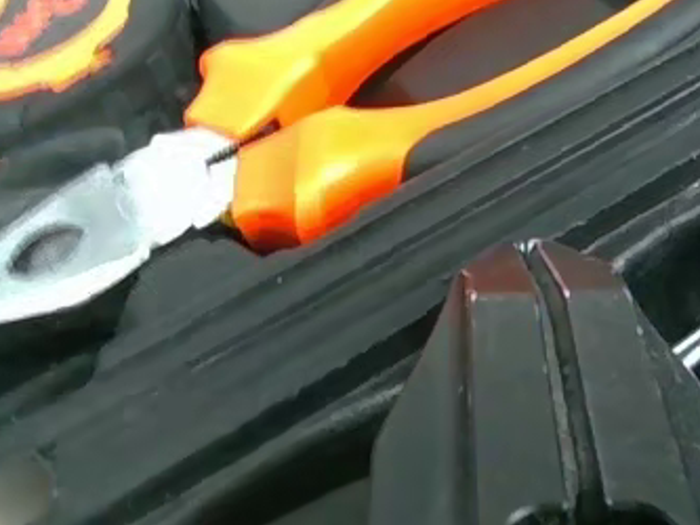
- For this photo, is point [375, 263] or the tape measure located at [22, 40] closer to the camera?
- point [375, 263]
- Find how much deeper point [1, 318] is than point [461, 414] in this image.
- about 62 mm
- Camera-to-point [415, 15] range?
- about 152 mm
